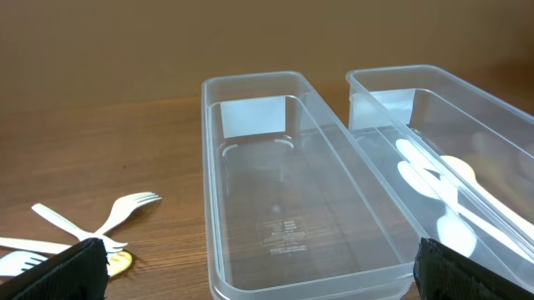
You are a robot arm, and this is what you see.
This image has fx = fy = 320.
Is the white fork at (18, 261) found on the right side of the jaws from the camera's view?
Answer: No.
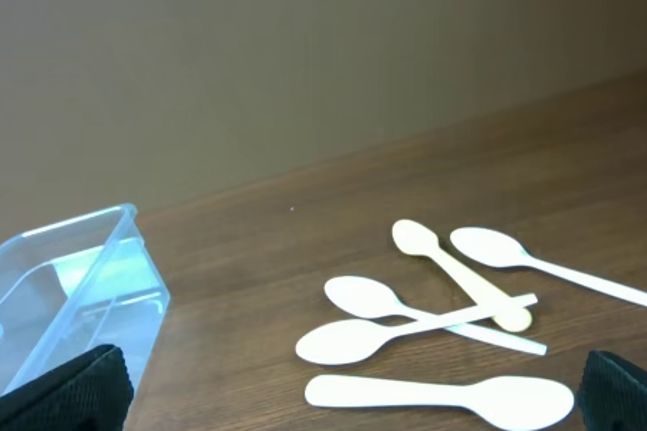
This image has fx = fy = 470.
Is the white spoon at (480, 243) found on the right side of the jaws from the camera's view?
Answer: Yes.
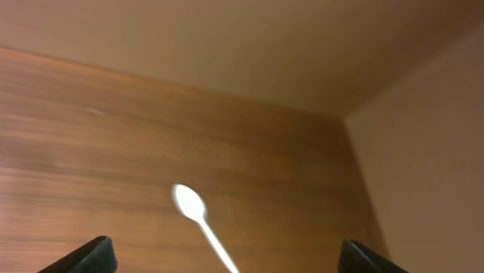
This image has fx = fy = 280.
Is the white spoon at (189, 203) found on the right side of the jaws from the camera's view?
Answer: No.
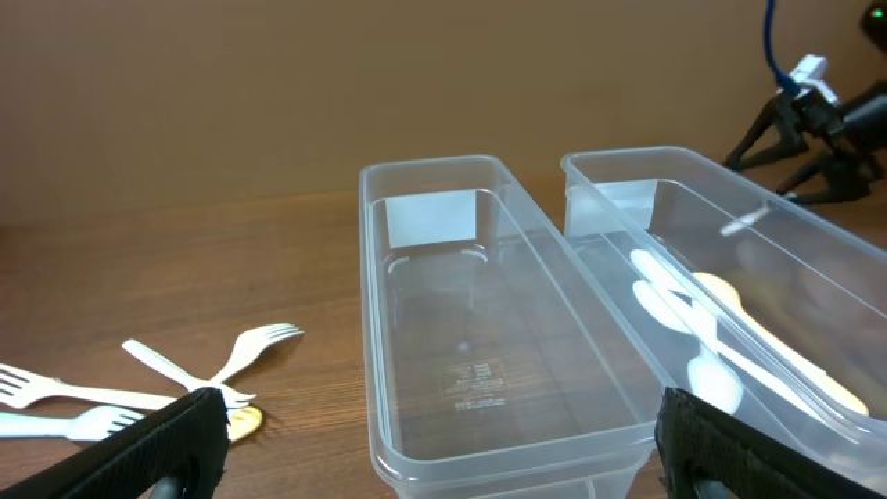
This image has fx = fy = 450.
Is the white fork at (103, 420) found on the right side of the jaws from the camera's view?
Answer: No.
